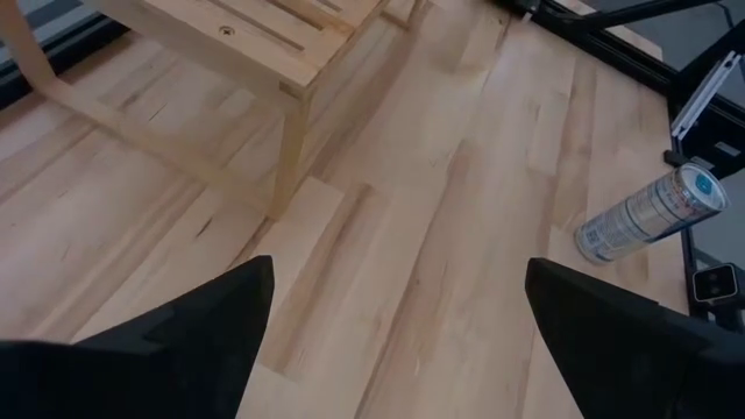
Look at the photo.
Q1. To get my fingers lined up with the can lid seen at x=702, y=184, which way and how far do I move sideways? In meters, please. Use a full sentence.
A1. With respect to the gripper tips, the lateral displacement of the can lid seen at x=702, y=184 is 0.295 meters to the right.

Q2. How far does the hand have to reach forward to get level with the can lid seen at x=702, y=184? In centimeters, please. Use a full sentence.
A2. Looking down the gripper's axis, the fingertips are behind the can lid seen at x=702, y=184 by 24.2 centimeters.

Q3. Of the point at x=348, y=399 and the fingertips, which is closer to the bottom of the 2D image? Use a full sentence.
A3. The point at x=348, y=399 is nearer the bottom of the 2D image than the fingertips.

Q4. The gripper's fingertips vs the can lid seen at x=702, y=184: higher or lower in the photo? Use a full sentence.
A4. In the photo, the gripper's fingertips appear lower than the can lid seen at x=702, y=184.

